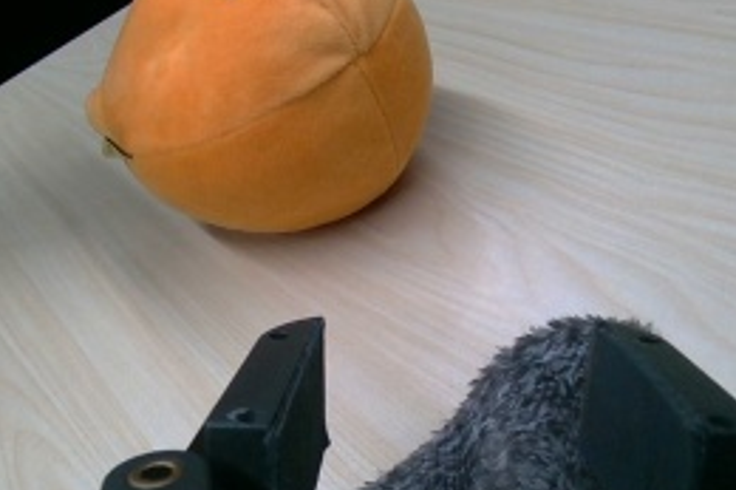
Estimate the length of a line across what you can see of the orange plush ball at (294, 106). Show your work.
Physical size: about 13.8 cm
Edges: (89, 106), (428, 106)
Size in pixels = 428 - 89 = 339 px
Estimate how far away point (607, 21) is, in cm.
31.2
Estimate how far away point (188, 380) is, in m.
0.238
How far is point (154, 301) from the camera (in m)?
0.275
